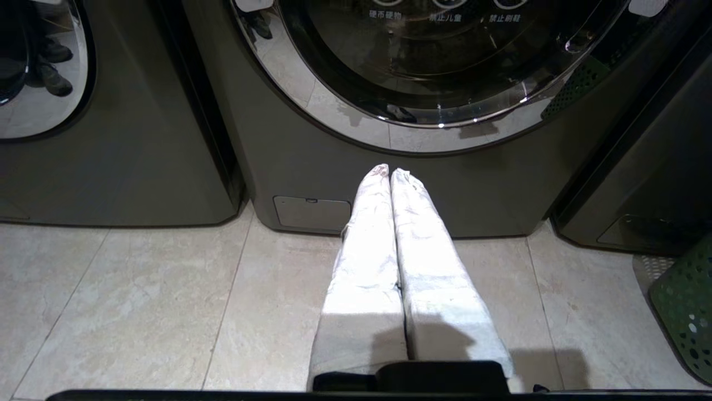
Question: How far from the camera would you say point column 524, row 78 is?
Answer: Around 20.4 in

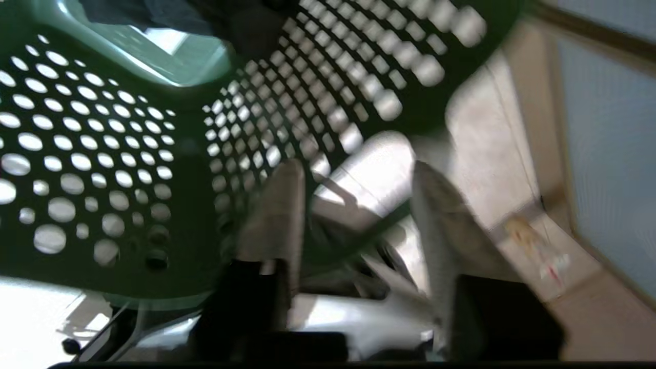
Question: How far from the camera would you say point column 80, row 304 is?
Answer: Around 25.0 in

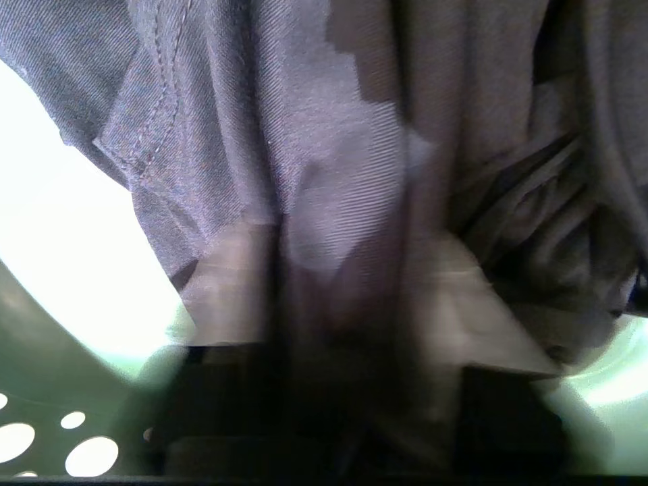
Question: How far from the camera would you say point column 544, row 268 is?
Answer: Around 4.6 in

